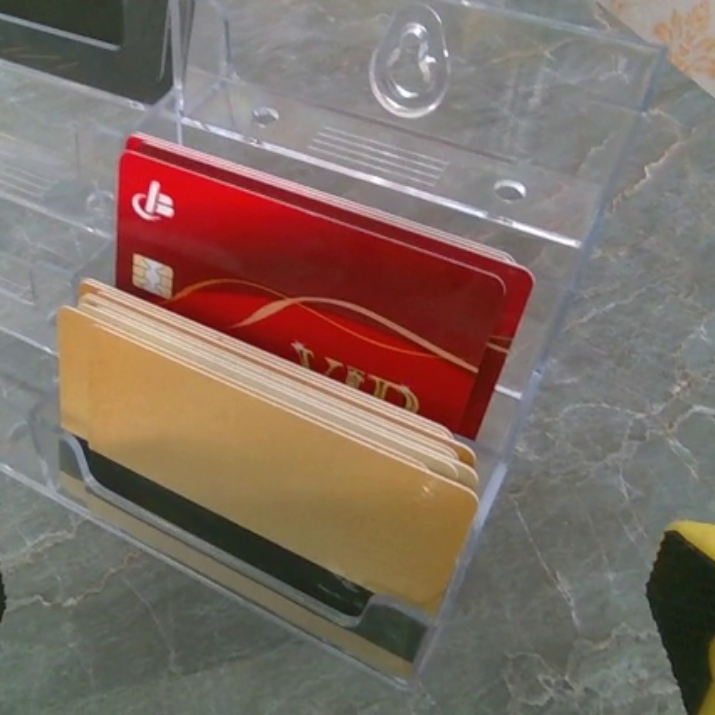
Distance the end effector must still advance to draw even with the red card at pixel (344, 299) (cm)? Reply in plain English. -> The fingertips would draw even with the red card at pixel (344, 299) after a forward move of 4.7 cm.
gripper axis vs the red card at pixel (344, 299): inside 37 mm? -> yes
